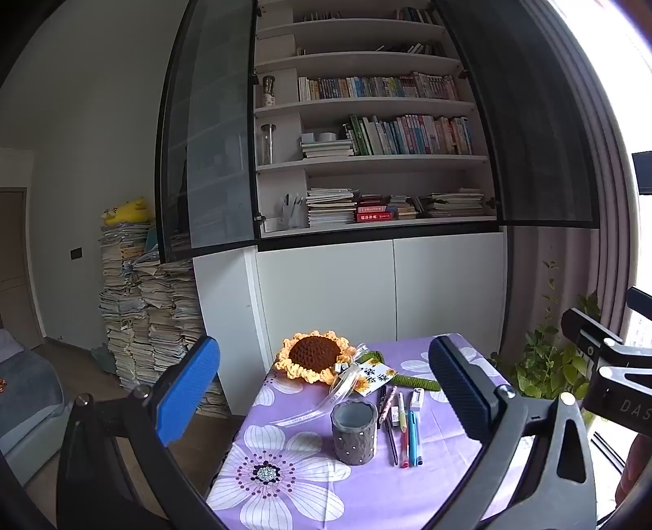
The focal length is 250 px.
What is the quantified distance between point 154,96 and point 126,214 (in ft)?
3.112

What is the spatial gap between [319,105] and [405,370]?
3.339ft

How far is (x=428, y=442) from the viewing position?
0.326m

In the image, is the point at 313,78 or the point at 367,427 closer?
the point at 367,427

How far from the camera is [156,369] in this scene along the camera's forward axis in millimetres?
1078

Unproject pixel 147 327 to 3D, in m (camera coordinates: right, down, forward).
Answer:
(-0.961, 0.328, 1.055)

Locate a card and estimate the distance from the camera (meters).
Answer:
(373, 376), 0.525 meters

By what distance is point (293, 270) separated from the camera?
3.063 ft

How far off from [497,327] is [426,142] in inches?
36.10

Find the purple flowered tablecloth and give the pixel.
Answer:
(285,480)

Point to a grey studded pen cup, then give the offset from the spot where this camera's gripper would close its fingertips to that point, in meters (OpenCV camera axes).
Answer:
(353,431), offset (0.037, 0.191, 0.158)

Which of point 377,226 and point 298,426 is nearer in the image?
point 298,426

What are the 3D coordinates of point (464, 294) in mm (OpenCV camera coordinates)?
(572, 115, 927)

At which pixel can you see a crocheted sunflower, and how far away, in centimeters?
[316, 355], 58.4 centimeters

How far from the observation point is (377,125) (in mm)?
985

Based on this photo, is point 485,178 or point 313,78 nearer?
point 485,178

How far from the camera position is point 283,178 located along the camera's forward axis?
38.06 inches

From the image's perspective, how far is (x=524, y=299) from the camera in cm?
82.0

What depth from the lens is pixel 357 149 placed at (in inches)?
39.62

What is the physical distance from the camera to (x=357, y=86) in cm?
96.8

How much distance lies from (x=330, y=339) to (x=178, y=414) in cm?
60.9
